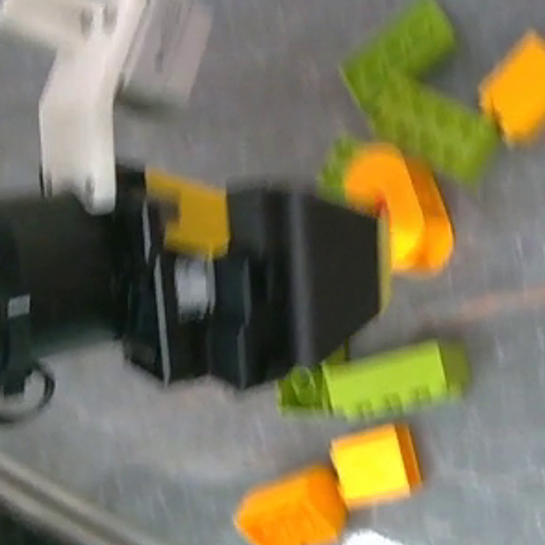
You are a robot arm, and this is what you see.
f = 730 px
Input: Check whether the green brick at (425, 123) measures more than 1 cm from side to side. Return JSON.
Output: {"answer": true}
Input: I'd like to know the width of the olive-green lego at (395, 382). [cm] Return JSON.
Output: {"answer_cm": 2.8}
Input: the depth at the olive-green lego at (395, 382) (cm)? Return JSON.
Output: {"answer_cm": 34.6}
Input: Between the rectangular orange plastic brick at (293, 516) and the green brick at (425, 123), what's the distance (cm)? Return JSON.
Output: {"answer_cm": 21.1}
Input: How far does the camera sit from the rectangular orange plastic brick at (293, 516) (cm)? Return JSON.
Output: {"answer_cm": 36.9}
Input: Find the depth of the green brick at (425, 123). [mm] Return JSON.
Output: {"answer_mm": 369}
